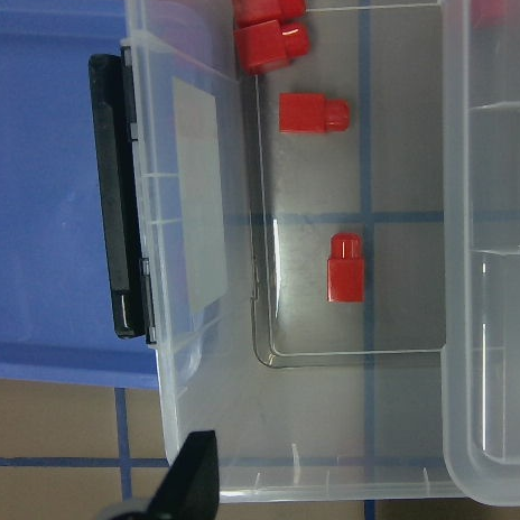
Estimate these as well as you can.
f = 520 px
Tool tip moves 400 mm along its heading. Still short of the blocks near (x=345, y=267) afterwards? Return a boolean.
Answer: False
